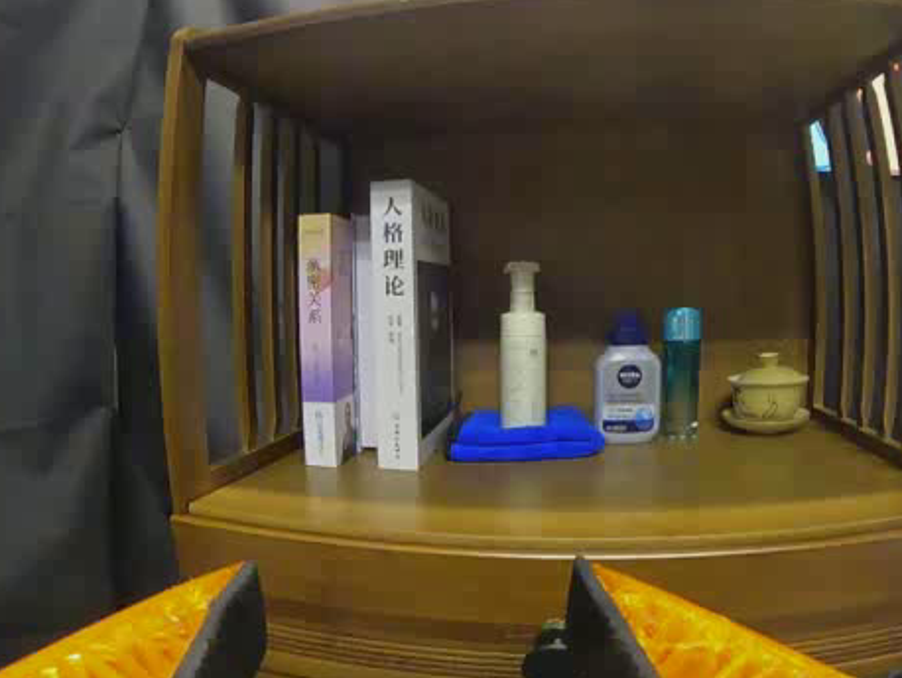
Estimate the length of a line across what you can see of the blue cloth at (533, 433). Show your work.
Real size ≈ 12.6 cm
Edges: (453, 438), (596, 430)
Size in the image = √((596 − 453)² + (438 − 430)²) = 143 px
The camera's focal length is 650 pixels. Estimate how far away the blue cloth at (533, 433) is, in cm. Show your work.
Distance from the camera = focal length × real size / size in the image = 650 × 12.6 / 143 = 57.3 cm
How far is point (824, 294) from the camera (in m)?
0.589
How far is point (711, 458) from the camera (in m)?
0.503
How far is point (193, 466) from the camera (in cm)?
43.5
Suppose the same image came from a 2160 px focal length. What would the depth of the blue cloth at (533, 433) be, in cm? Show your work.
Distance from the camera = focal length × real size / size in the image = 2160 × 12.6 / 143 = 190.3 cm
